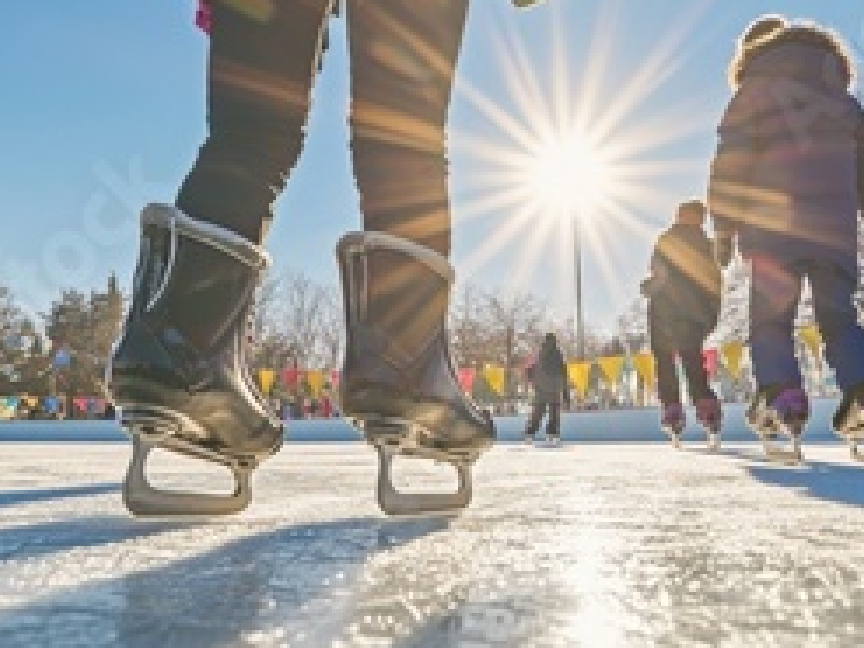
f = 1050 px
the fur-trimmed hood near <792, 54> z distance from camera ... 3.2 m.
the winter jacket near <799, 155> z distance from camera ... 3.1 m.
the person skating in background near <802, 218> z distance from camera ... 3.1 m.
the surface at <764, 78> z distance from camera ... 3.2 m.
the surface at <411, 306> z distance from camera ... 1.5 m.
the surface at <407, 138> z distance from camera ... 1.6 m.
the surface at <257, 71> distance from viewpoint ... 1.6 m.
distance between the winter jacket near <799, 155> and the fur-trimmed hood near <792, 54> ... 0.3 m.
